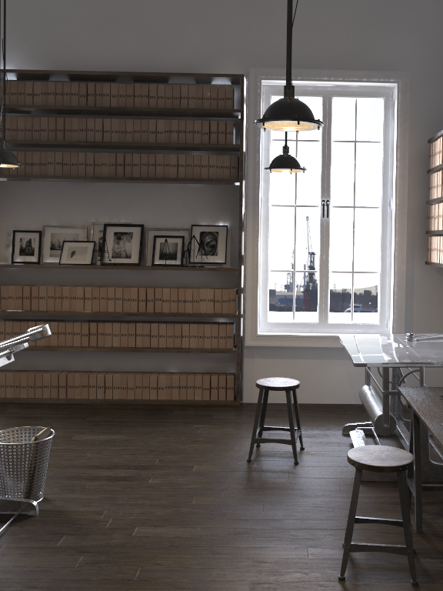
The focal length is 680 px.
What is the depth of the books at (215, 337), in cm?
636.1
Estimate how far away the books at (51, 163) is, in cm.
628.5
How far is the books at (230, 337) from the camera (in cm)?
636.0
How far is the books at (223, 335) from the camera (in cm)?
636.2
